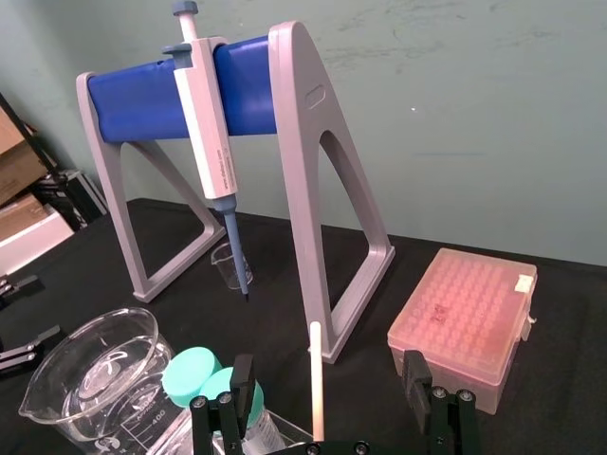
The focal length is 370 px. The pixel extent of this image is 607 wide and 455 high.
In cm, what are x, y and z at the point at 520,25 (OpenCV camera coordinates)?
(29.0, -28.5, 50.4)

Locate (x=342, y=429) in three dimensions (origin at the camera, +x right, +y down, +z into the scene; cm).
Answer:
(2.9, 15.8, 29.8)

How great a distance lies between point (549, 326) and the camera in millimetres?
320

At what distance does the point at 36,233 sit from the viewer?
59.37 inches

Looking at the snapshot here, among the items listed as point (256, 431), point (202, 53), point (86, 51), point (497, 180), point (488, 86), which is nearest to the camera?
point (256, 431)

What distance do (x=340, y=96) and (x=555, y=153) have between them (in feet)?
1.245

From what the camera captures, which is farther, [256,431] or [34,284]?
[34,284]

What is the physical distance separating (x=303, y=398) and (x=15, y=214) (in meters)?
1.659

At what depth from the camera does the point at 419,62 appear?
60.3 centimetres

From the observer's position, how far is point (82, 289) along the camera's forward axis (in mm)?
581

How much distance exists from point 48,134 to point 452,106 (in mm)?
1678

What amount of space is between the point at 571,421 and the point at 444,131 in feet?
1.648

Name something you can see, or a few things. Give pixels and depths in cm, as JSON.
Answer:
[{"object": "pink tip box", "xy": [467, 327], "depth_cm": 28.2}, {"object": "thermometer", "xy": [317, 383], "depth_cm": 18.0}]

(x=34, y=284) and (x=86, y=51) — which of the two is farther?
(x=86, y=51)

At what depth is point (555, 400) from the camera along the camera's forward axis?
0.273 meters

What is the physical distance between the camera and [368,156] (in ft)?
2.521

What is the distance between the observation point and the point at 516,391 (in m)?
0.285

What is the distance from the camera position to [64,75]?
4.017ft
